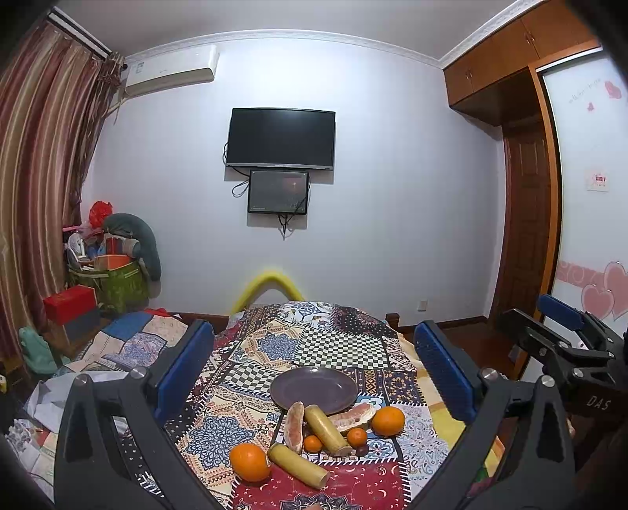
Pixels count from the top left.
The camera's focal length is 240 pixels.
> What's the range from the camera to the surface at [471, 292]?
1964 mm
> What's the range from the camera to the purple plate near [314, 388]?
497 mm
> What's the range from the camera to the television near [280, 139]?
1479 mm
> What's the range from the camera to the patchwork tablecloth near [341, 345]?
716 mm
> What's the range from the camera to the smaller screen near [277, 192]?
1533 mm
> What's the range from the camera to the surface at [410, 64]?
1529 mm
